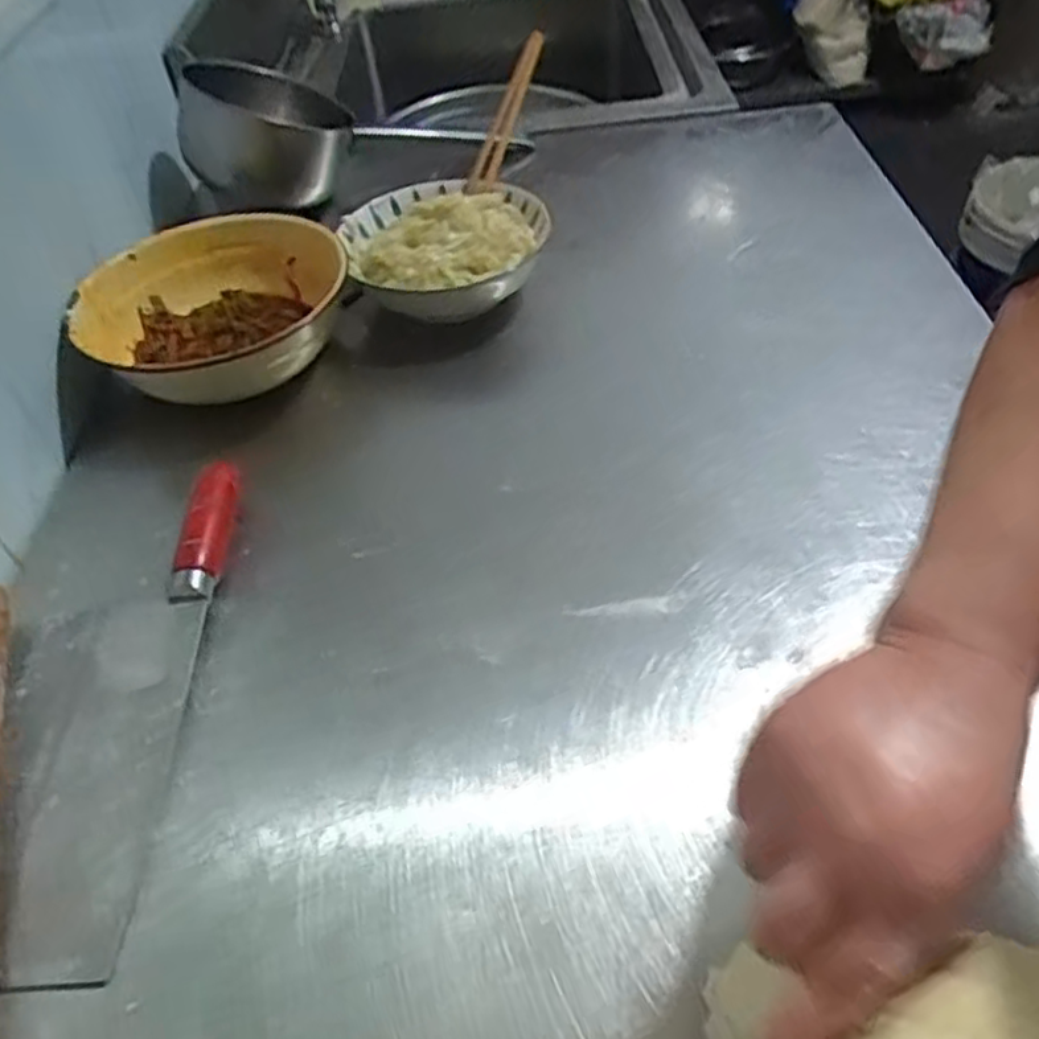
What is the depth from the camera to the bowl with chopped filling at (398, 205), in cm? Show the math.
Edge pixels: (337, 232), (551, 232)
Actual size across the line of sight ≈ 18.3 cm
Size in the image = 551 − 337 = 214 px
Focal length ≈ 860 px
Depth = focal length × actual size / size in the image = 860 × 18.3 / 214 = 73.5 cm
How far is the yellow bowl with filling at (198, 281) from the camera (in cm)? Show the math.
Edge pixels: (66, 333), (345, 278)
Actual size across the line of sight ≈ 22.7 cm
Size in the image = √((345 − 66)² + (333 − 278)²) = 284 px
Depth = focal length × actual size / size in the image = 860 × 22.7 / 284 = 68.7 cm
